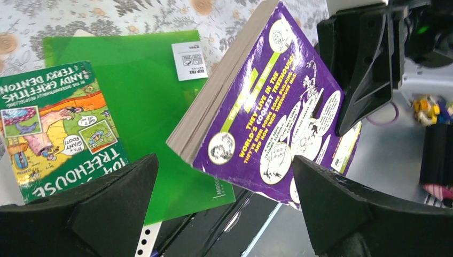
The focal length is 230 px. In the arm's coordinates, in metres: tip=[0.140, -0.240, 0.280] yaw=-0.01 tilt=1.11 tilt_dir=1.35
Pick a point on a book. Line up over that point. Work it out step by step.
Book: pixel (260, 118)
Going straight down, the gripper lands at: (219, 160)
Error right in the picture ≈ 0.032 m
Error up in the picture ≈ 0.033 m
Picture right, in the arm's axes = (cos(yaw), sin(yaw)) = (cos(-0.01), sin(-0.01)) = (1.000, -0.010)
Picture up, in the arm's axes = (-sin(yaw), cos(yaw)) = (0.010, 1.000)
Move = error right × picture right + error up × picture up = 0.032 × (1.000, -0.010) + 0.033 × (0.010, 1.000) = (0.032, 0.033) m
Goal = tip + move = (0.140, -0.240) + (0.032, 0.033) = (0.172, -0.207) m
Length of the move = √(0.032² + 0.033²) = 0.046 m
Already lined up (within 0.02 m)? 0.046 ≥ 0.02, so no
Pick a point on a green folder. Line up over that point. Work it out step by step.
Green folder: pixel (148, 98)
Going straight down, the gripper lands at: (219, 160)
Error right in the picture ≈ -0.035 m
Error up in the picture ≈ 0.118 m
Picture right, in the arm's axes = (cos(yaw), sin(yaw)) = (cos(-0.01), sin(-0.01)) = (1.000, -0.010)
Picture up, in the arm's axes = (-sin(yaw), cos(yaw)) = (0.010, 1.000)
Move = error right × picture right + error up × picture up = -0.035 × (1.000, -0.010) + 0.118 × (0.010, 1.000) = (-0.034, 0.118) m
Goal = tip + move = (0.140, -0.240) + (-0.034, 0.118) = (0.106, -0.122) m
Length of the move = √((-0.034)² + 0.118²) = 0.123 m
Already lined up (within 0.02 m)? 0.123 ≥ 0.02, so no
